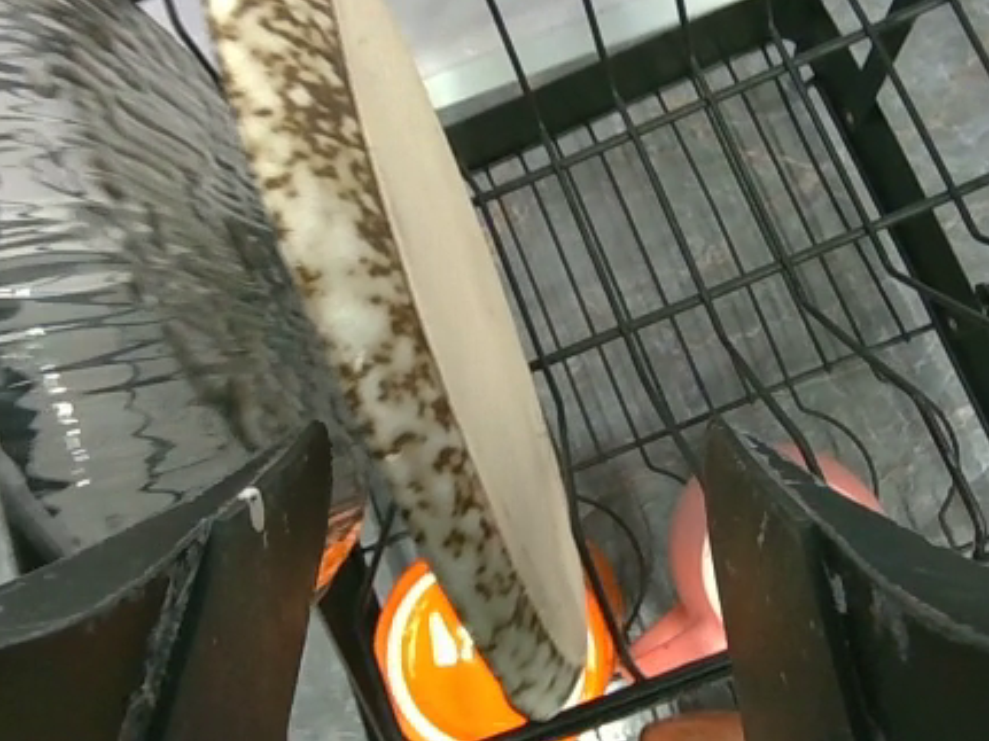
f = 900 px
Operator: For the speckled plate located at <352, 161> and the rack located at <744, 225>, which is farther from the gripper's fingertips?
Robot: The rack
Operator: If the gripper picked up the speckled plate located at <352, 161>, would it bring it closer to the camera or farther from the camera to place it at the pink mug?
Robot: Farther
Operator: Seen in this image, does the gripper lie right or left of the pink mug?
Robot: Left
